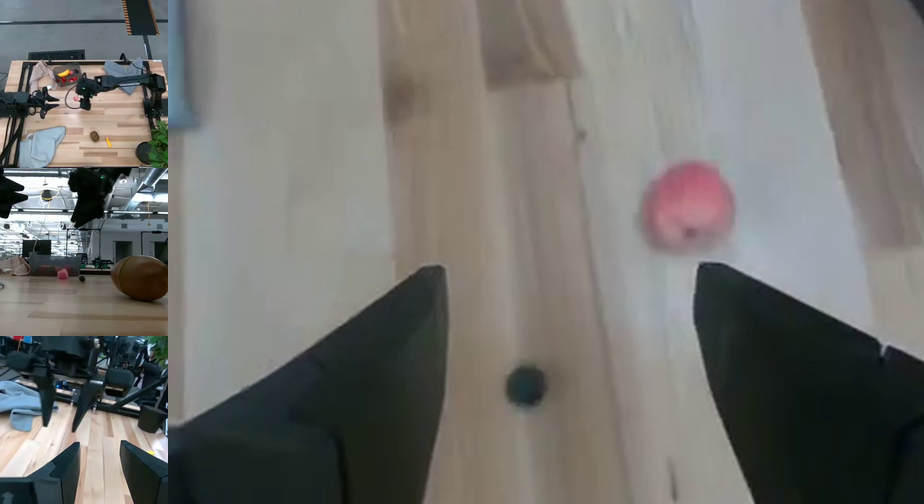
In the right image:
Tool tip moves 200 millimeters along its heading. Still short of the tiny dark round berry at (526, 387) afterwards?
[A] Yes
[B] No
B
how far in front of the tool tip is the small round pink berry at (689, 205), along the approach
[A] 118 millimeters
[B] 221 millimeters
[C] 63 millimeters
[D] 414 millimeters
A
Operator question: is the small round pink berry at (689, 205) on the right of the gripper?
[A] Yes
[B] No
A
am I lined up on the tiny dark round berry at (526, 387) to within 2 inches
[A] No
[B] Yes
A
